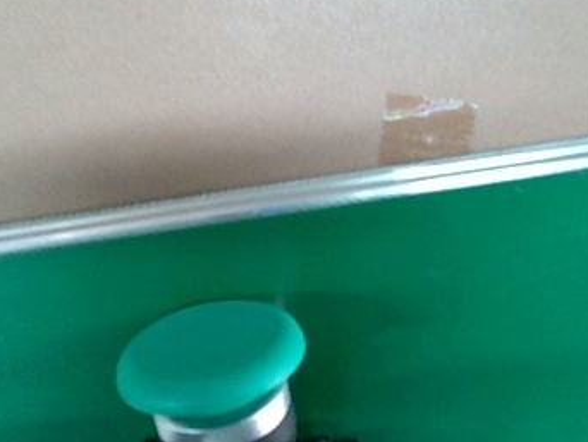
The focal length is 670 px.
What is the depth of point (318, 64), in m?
0.21
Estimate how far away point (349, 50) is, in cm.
20.7
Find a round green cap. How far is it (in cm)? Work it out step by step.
Pixel: (210, 360)
Edge pixels: (118, 377), (304, 345)
Size in the image = sqrt((304 - 118)^2 + (377 - 345)^2) = 189 px
Real size ≈ 3.8 cm
Distance = focal length * real size / size in the image = 670 * 3.8 / 189 = 13.5 cm
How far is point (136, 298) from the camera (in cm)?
15.3
